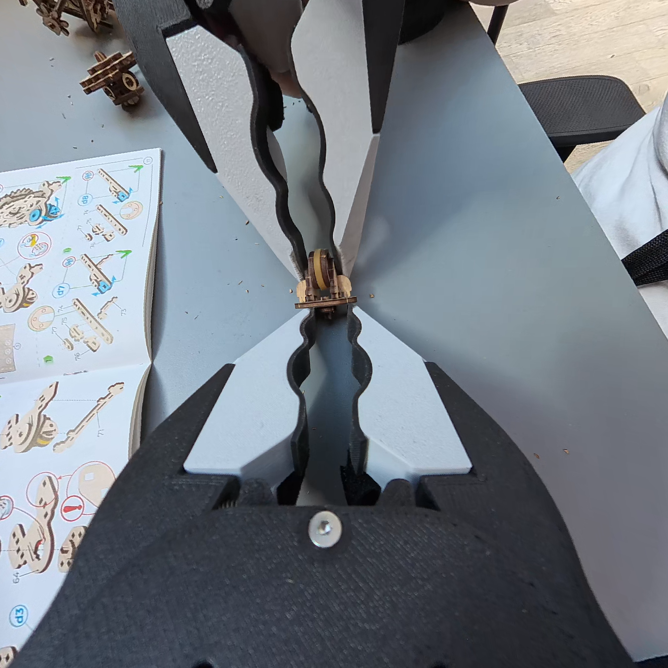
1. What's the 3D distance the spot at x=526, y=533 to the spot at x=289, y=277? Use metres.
0.146
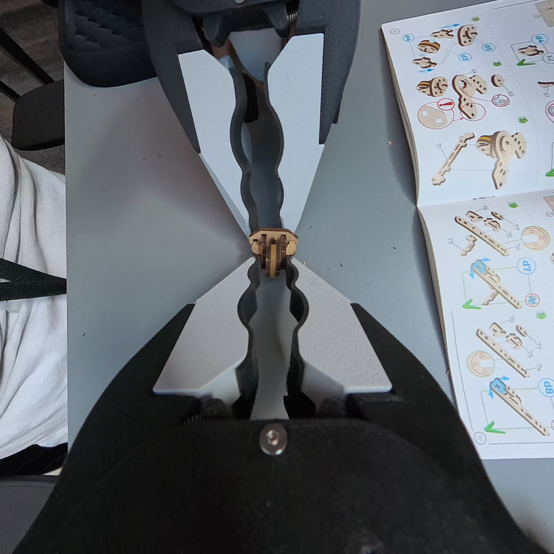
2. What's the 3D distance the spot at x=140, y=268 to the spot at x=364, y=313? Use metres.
0.164
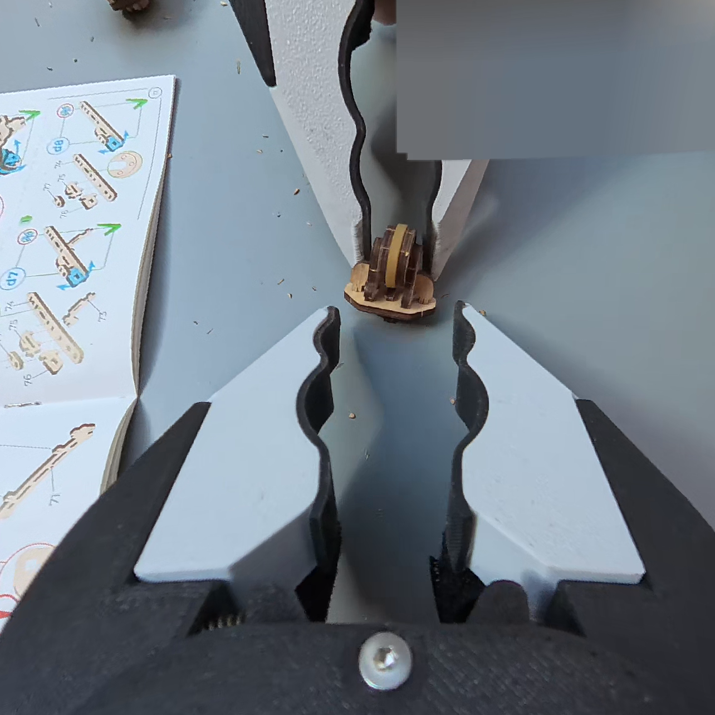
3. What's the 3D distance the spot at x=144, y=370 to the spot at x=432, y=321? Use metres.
0.106
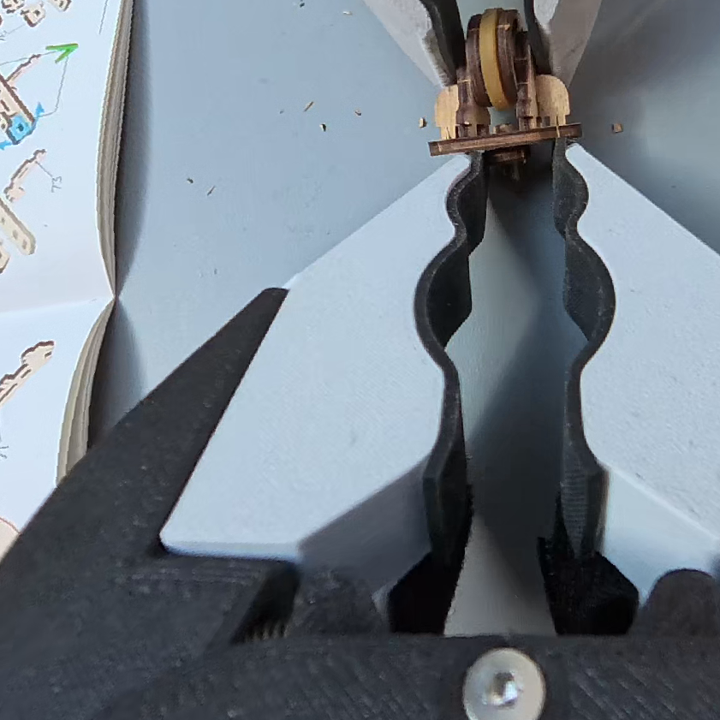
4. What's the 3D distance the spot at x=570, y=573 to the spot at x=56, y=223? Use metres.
0.144
